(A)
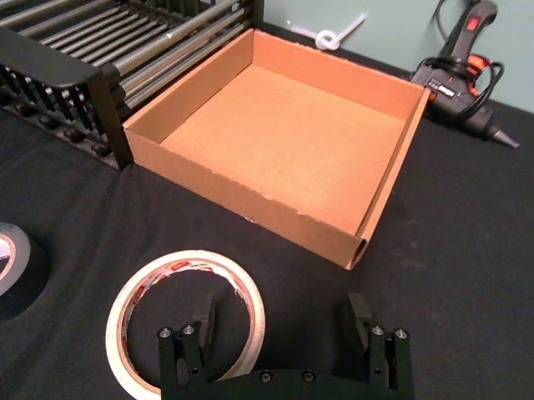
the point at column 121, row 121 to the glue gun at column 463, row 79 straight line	12.5 in
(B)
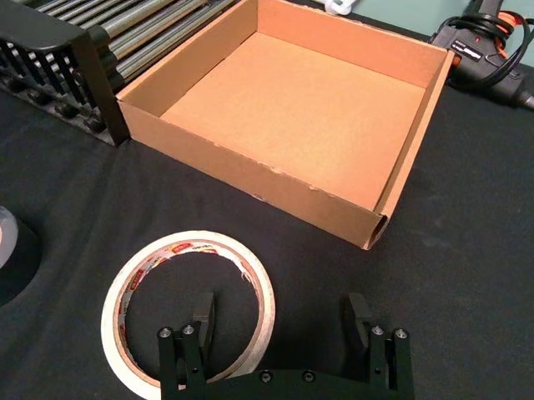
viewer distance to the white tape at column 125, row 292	7.2 in
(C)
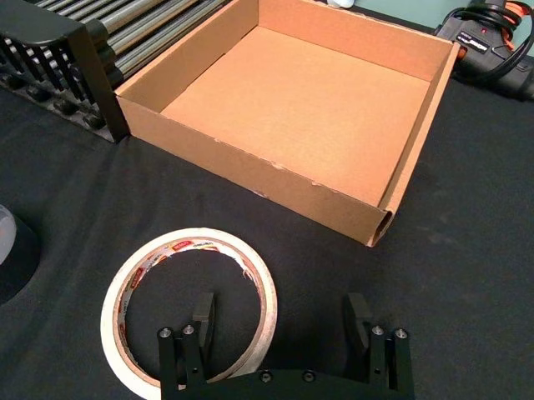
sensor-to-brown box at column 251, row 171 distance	8.2 in
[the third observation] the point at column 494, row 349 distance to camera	6.8 in
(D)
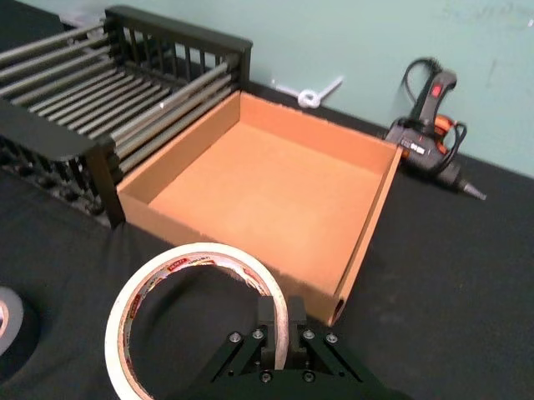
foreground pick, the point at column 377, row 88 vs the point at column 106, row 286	The point at column 106, row 286
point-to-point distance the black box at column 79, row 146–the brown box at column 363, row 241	8.5 in
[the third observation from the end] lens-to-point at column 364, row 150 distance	10.2 in
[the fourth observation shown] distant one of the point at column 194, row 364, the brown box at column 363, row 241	The brown box at column 363, row 241
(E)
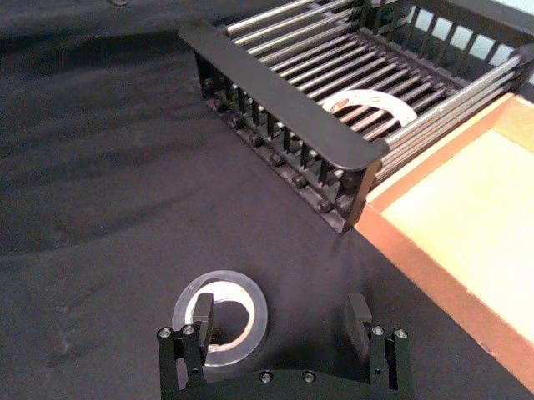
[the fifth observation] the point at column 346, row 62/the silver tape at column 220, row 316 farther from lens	The point at column 346, row 62
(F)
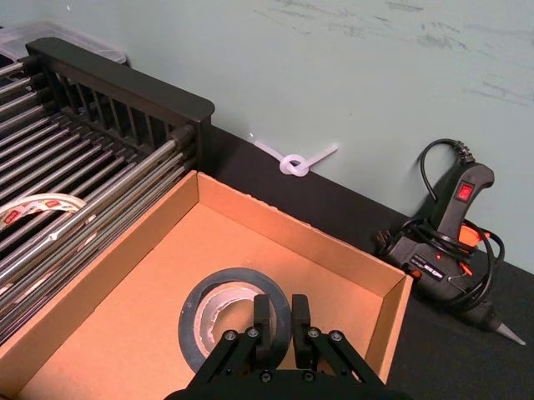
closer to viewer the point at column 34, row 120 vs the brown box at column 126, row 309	The brown box at column 126, row 309
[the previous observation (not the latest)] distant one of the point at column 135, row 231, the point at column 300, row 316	The point at column 135, row 231
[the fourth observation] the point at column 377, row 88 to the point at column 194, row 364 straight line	14.6 in
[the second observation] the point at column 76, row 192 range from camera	9.0 in
